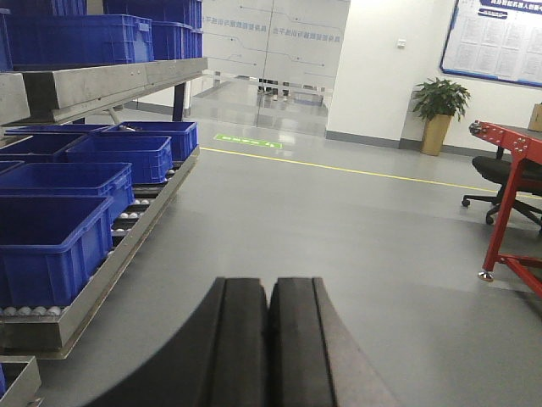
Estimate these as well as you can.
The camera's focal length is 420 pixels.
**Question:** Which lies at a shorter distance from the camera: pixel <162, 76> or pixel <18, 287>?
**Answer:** Closer: pixel <18, 287>

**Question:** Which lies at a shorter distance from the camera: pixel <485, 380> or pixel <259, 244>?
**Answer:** Closer: pixel <485, 380>

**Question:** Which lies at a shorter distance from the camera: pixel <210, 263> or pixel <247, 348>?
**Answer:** Closer: pixel <247, 348>

